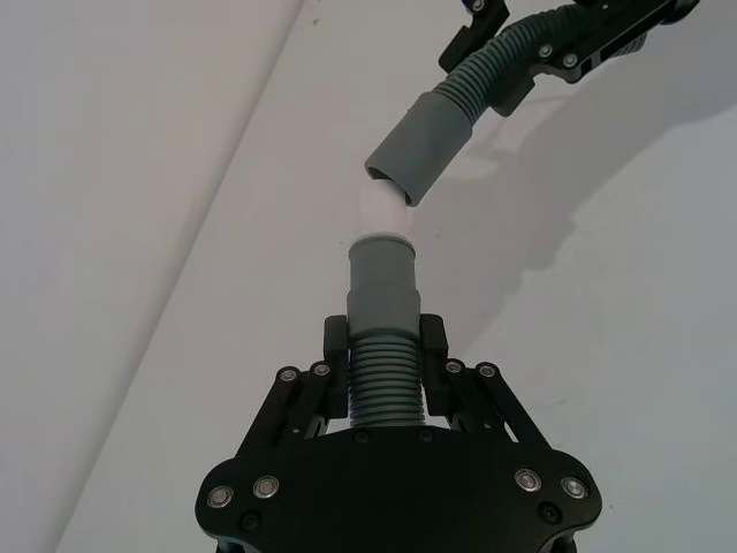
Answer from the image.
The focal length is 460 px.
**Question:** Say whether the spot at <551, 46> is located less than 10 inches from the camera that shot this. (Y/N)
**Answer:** Y

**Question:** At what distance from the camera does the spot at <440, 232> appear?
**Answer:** approximately 10.5 inches

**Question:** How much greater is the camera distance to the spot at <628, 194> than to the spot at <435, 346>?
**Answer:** approximately 4.2 inches

